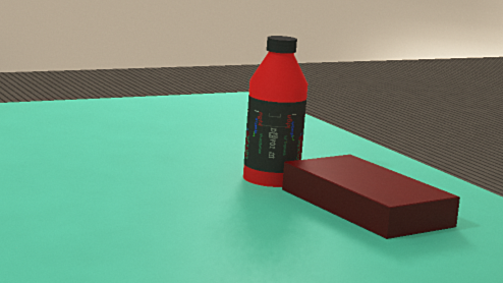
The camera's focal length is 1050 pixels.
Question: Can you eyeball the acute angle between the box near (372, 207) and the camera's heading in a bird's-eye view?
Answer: Approx. 36°.

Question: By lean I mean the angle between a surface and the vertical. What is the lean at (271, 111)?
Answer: Approx. 0°.

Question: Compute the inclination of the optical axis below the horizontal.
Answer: Approx. 14°.

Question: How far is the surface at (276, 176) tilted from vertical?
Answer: Approx. 0°.

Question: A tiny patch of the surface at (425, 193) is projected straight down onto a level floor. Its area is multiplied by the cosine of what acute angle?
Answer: Approx. 0°.

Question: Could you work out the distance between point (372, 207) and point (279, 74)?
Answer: Approx. 17.7 cm.

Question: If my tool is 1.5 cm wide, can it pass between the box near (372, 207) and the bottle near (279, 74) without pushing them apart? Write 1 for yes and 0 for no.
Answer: 0

